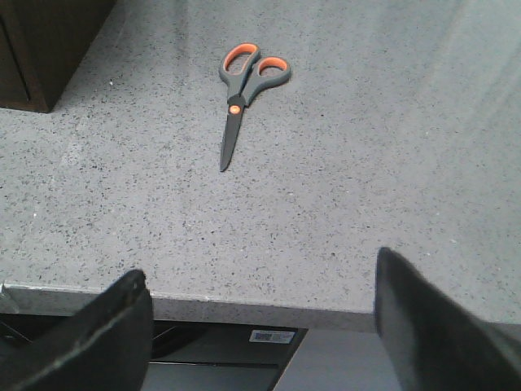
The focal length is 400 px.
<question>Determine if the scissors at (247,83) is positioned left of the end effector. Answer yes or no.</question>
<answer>Yes</answer>
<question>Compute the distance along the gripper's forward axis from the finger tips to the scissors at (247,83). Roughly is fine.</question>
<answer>That'd be 14 in.</answer>
